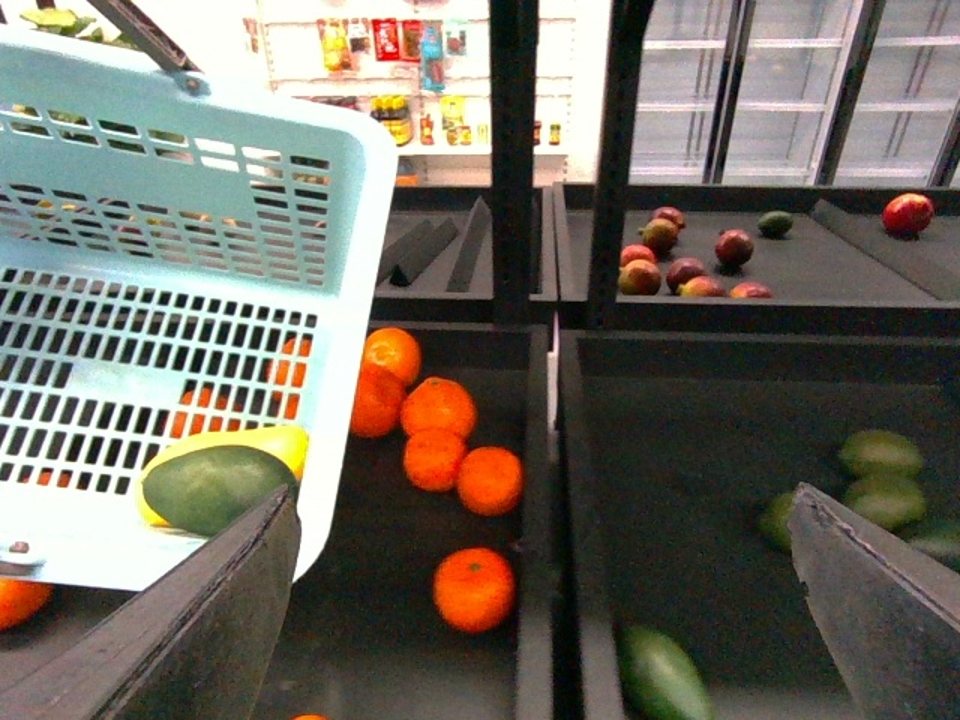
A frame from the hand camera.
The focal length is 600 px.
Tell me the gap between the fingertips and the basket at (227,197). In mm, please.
Measured at the fingertips, my distance to the basket at (227,197) is 403 mm.

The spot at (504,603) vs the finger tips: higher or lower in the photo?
The spot at (504,603) is lower in the photo.

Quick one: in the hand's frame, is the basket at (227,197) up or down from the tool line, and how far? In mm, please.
The up/down offset of the basket at (227,197) from the tool axis, in the end effector's frame, is 38 mm down.

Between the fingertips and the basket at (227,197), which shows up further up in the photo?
The basket at (227,197) is further up in the photo.

